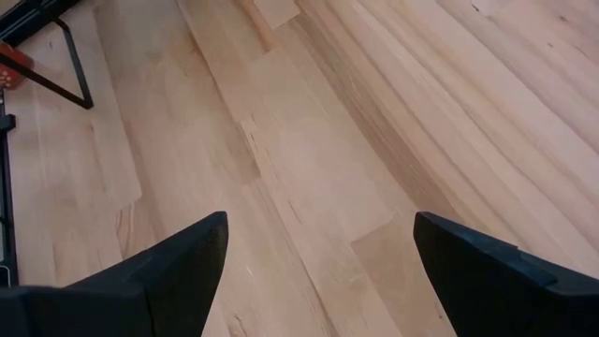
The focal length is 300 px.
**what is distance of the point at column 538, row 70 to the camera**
I'd say 27.5 cm.

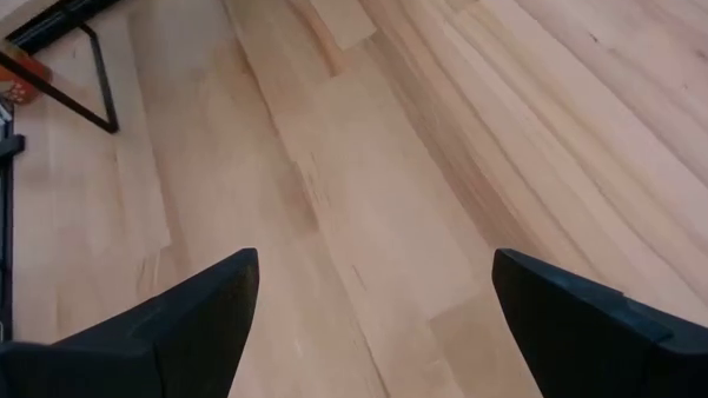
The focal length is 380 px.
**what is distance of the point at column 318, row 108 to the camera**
I'd say 37.3 cm.

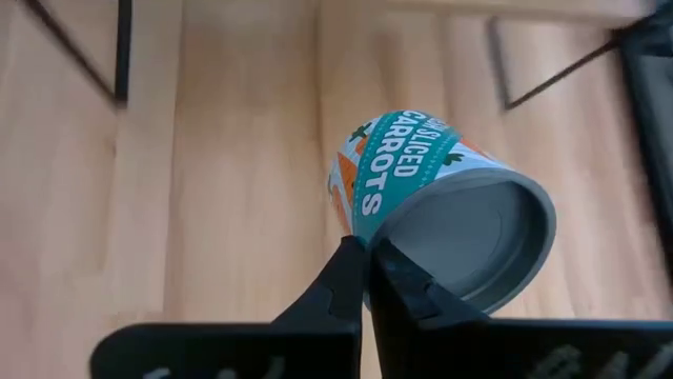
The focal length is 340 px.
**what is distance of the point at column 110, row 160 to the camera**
I'd say 28.9 cm.

